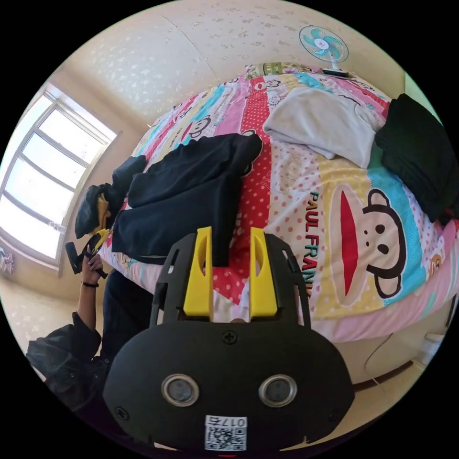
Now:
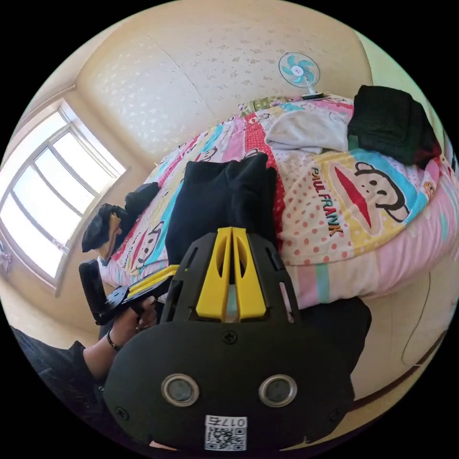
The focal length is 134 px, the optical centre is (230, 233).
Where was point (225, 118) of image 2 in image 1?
[228, 79]
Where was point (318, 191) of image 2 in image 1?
[307, 229]
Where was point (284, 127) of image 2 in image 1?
[291, 112]
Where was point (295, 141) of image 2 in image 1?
[302, 136]
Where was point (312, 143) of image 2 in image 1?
[324, 146]
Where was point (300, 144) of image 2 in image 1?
[307, 142]
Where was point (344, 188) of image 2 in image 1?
[341, 231]
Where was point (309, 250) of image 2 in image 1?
hidden
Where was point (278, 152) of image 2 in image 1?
[278, 146]
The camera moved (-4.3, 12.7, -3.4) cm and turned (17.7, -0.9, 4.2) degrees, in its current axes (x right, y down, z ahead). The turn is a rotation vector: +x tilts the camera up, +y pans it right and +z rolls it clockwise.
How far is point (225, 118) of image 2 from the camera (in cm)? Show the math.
In image 1: (228, 79)
Lens distortion: too large to triangulate
Estimated depth ≈ 118.2 cm
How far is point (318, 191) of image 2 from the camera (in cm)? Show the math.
In image 1: (307, 229)
Lens distortion: too large to triangulate
Estimated depth ≈ 22.4 cm
